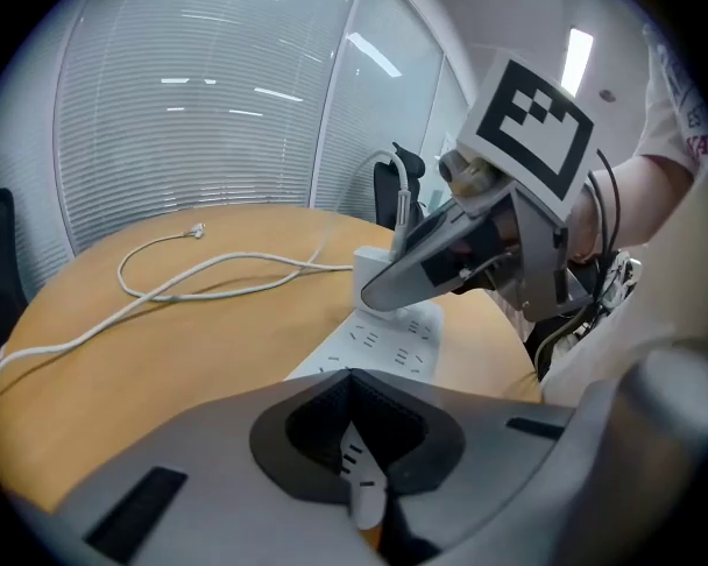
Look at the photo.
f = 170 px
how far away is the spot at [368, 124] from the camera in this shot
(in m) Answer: 0.803 m
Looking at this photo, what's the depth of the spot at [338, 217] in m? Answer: 0.652 m
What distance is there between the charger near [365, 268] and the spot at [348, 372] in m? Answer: 0.085 m
